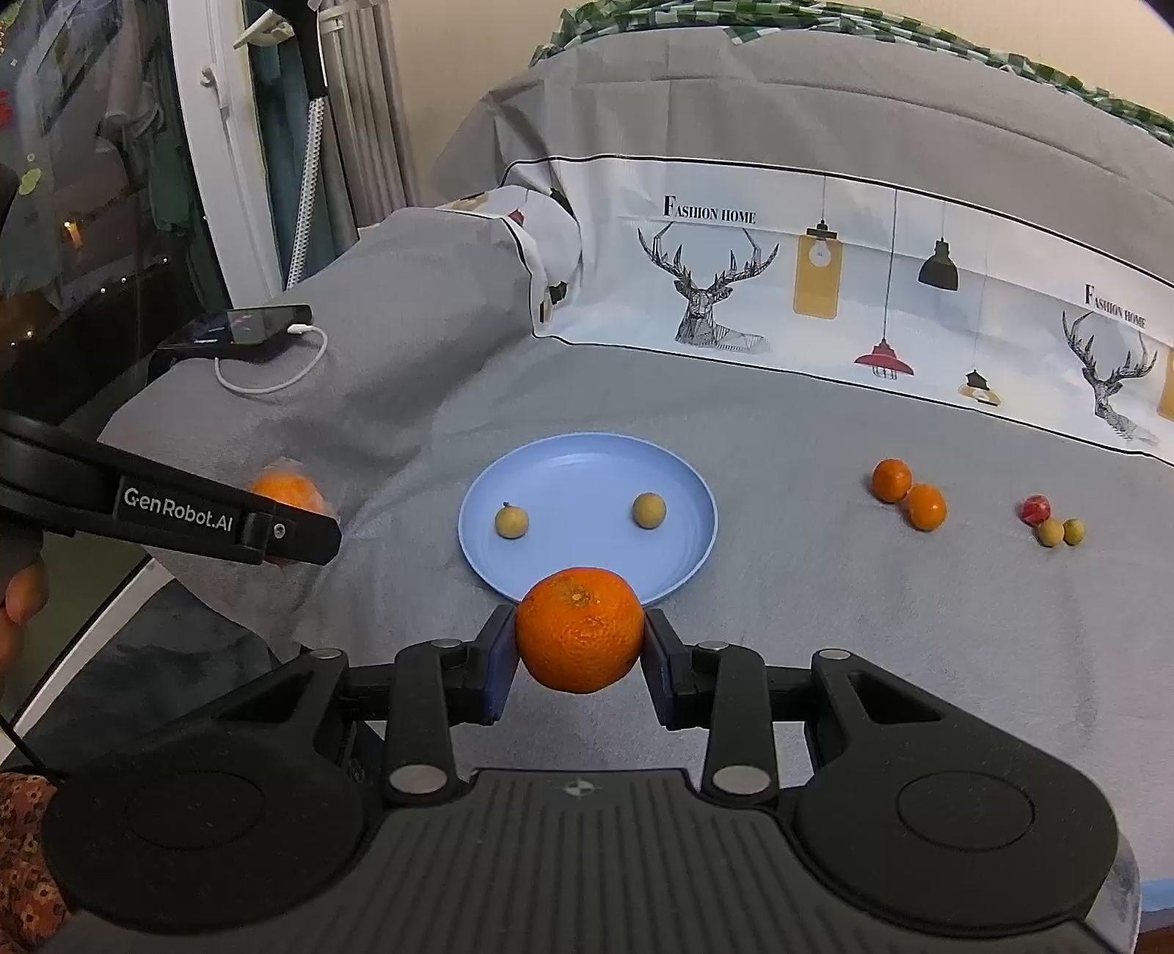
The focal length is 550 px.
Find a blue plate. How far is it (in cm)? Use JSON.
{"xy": [577, 485], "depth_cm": 47.2}
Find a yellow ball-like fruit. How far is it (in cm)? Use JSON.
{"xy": [1049, 531], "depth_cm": 36.9}
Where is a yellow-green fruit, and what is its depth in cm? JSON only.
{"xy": [650, 508], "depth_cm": 42.5}
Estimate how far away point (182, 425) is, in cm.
32.1
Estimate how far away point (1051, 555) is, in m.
0.364
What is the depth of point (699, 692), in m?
0.095
